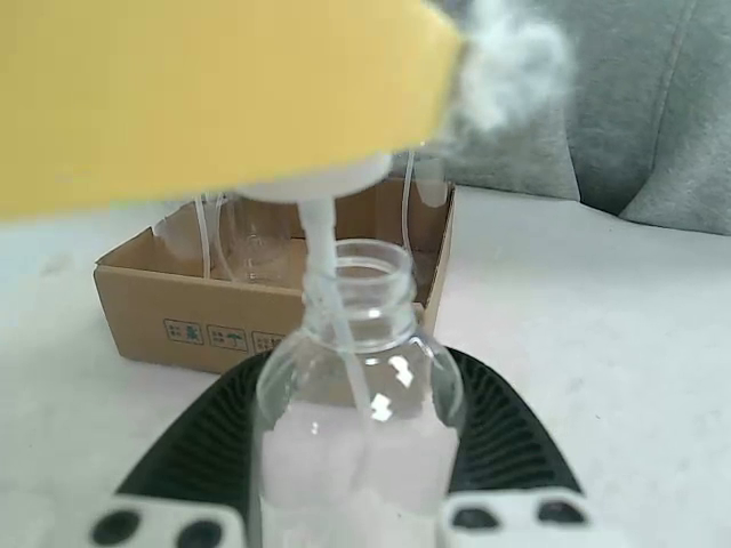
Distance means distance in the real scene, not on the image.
The estimated distance from the point at (147, 319) to the point at (441, 402) is 19.2cm.
The estimated distance from the uncapped bottle at (356, 378) to the point at (259, 418) is 2.2cm.
The estimated distance from the point at (636, 139) to the point at (531, 377) is 25.5cm.
The estimated distance from the point at (616, 494) to the point at (168, 285) is 21.5cm.
